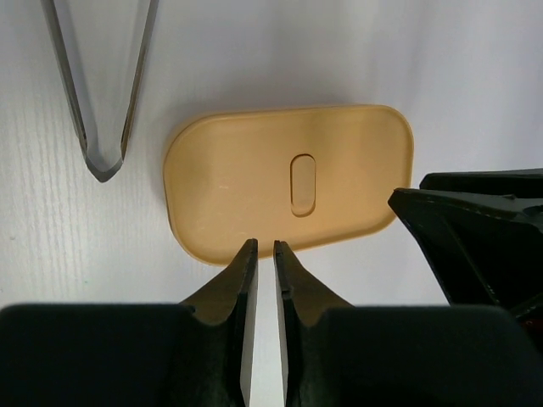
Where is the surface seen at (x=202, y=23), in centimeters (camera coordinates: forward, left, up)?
(22.2, 4.8, 12.4)

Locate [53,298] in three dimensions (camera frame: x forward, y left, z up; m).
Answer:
(0.245, 0.164, -0.068)

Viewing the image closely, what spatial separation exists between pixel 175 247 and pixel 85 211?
0.070m

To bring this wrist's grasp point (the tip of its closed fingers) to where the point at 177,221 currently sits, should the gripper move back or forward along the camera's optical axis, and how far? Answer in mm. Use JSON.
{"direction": "forward", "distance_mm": 60}

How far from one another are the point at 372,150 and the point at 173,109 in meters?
0.147

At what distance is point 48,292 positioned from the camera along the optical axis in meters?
0.242

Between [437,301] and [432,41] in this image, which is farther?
[437,301]

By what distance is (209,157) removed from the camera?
20.4 cm

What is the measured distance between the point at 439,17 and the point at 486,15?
2.27 inches

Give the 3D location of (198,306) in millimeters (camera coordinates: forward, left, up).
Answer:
(77, 17, -23)

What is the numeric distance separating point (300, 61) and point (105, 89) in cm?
14.2

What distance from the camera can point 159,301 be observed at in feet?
0.910

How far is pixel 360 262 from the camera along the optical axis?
13.65 inches

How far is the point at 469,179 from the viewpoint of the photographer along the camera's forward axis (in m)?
0.174

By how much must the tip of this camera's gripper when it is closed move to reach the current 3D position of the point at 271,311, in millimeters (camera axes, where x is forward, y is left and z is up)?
(176, -1, -84)

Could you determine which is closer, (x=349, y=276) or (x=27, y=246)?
(x=27, y=246)

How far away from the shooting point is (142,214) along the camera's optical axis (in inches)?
9.80

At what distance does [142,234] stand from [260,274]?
0.111 m

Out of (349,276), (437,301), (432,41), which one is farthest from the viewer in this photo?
(437,301)

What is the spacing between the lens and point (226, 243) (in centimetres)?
22.6

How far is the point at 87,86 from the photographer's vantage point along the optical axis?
0.690 ft

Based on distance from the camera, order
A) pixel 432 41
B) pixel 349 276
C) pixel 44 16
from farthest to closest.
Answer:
pixel 349 276 → pixel 432 41 → pixel 44 16

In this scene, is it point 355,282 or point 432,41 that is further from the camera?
point 355,282

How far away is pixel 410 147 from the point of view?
25.8 cm

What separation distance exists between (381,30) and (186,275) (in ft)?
0.857

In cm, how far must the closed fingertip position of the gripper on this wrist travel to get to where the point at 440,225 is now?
8.5

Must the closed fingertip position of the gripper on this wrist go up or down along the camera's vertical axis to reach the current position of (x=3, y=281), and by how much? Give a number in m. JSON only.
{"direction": "down", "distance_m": 0.033}
